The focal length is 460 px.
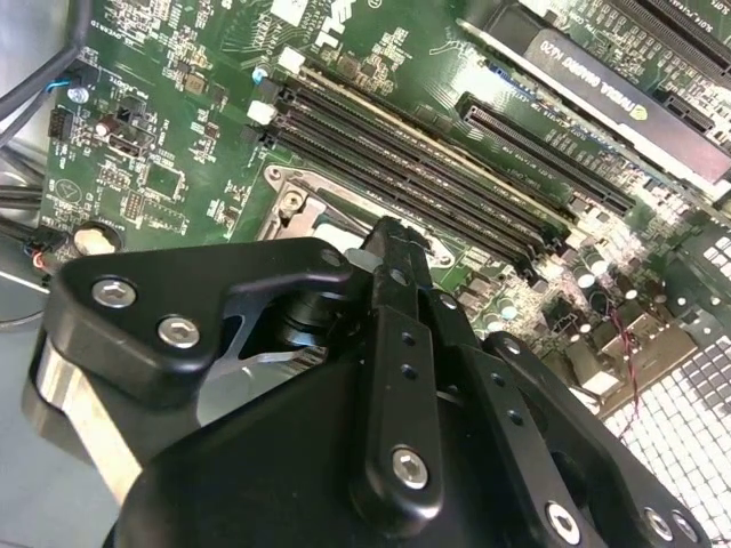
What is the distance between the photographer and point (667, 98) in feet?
0.58

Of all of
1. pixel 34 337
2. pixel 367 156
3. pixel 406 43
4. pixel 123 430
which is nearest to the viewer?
pixel 123 430

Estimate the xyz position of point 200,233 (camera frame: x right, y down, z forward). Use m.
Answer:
(-0.082, -0.019, 0.228)

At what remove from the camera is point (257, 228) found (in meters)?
0.23

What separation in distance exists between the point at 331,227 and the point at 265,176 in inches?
1.50

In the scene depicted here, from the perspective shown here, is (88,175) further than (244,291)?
Yes

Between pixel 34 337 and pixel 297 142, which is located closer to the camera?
pixel 297 142

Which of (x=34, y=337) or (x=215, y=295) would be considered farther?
(x=34, y=337)

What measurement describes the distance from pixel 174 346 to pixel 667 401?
0.771 feet

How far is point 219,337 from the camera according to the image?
0.07m

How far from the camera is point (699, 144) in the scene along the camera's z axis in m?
0.12

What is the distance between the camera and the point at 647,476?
0.09m

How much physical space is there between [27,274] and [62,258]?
2.2cm

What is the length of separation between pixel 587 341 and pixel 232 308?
8.92 inches

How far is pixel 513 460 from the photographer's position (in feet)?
0.23

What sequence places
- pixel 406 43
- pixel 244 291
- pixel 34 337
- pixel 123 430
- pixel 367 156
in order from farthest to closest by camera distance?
1. pixel 34 337
2. pixel 367 156
3. pixel 406 43
4. pixel 244 291
5. pixel 123 430

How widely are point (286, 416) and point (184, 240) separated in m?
0.18

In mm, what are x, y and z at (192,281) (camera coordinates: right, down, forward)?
(-31, 2, 81)

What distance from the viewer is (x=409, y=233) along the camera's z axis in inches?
6.03

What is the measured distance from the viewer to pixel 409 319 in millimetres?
98

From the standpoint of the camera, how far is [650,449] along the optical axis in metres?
0.21

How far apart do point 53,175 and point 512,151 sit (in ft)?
0.70

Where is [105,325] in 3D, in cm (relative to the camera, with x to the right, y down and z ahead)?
(-3.7, 0.8, 6.5)
